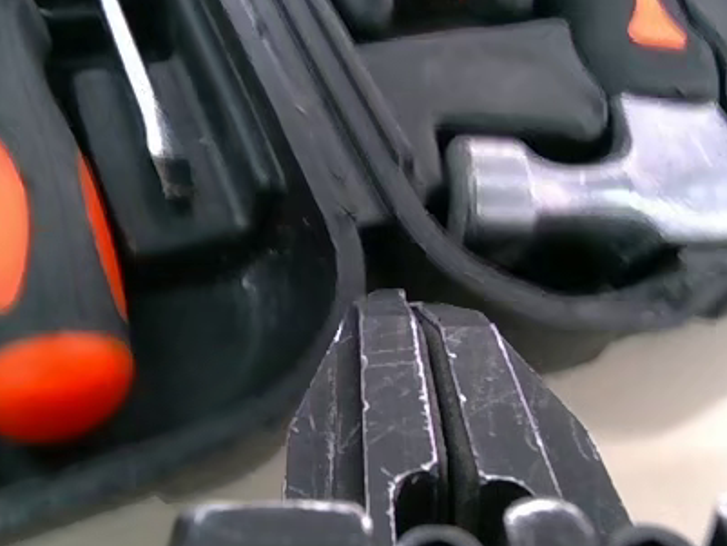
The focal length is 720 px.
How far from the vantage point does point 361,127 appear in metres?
0.131

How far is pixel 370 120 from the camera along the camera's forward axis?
133 mm

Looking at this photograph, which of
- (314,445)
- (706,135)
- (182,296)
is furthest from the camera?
(706,135)

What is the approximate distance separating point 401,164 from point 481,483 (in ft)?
0.247

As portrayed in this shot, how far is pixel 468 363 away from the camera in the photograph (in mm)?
77

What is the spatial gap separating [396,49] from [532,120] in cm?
3.2

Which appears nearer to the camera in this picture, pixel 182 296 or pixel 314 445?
pixel 314 445

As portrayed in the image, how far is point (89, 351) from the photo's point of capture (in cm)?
10.1

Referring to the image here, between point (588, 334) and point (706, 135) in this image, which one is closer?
point (588, 334)

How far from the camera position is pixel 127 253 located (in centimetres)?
12.2

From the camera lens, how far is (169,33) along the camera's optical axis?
0.151 meters

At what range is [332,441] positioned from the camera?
69 millimetres

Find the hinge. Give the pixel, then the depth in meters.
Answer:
(403, 311), 0.089 meters

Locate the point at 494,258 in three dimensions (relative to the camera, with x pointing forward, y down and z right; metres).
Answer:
(0.133, -0.003, 0.024)

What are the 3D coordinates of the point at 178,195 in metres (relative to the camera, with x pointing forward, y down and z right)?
(0.128, -0.014, -0.032)

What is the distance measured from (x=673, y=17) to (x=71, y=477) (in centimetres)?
16.2

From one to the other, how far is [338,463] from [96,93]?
0.332ft

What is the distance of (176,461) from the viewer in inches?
3.55
